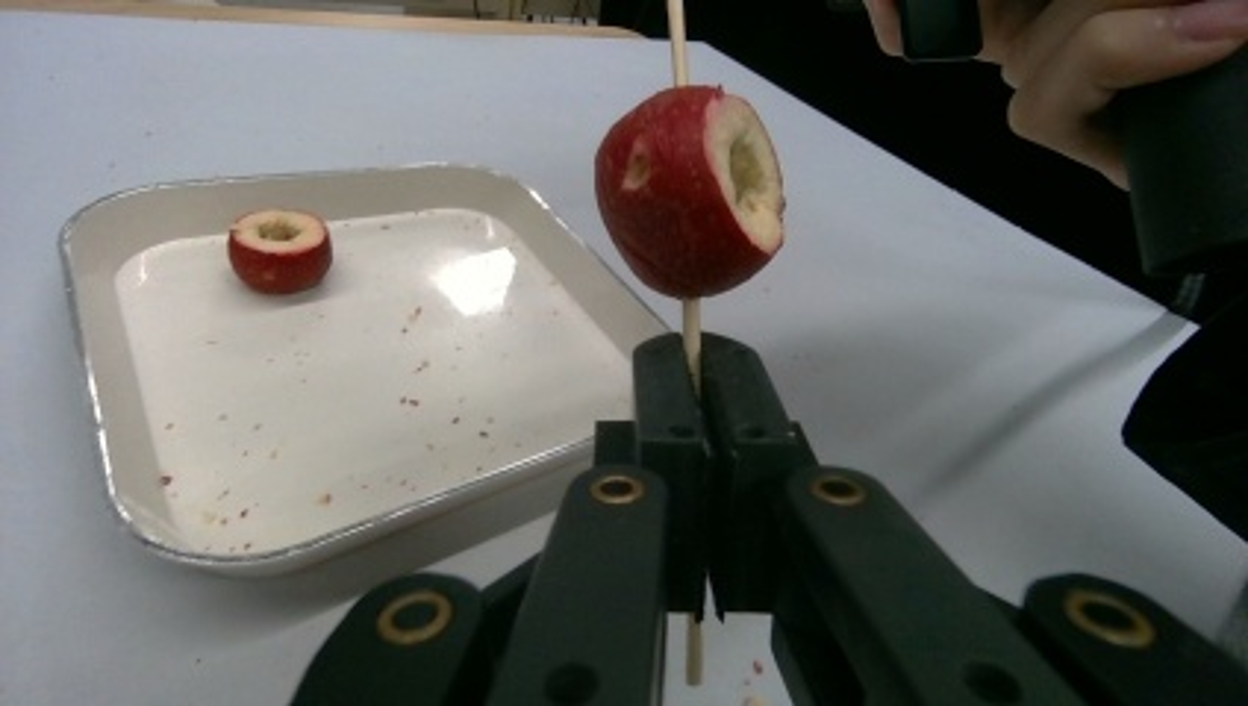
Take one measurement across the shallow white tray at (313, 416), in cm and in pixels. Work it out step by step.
True span ≈ 15.1 cm
Edge pixels: (94, 403), (634, 297)
Span in the image = √((634 − 94)² + (403 − 297)²) = 550 px
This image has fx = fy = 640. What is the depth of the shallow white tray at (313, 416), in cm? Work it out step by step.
Depth = focal length × true span / span in the image = 640 × 15.1 / 550 = 17.6 cm
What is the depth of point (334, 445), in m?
0.167
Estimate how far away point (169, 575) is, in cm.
13.7
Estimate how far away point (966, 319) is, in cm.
30.8
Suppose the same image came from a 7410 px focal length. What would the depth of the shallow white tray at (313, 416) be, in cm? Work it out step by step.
Depth = focal length × true span / span in the image = 7410 × 15.1 / 550 = 203.4 cm
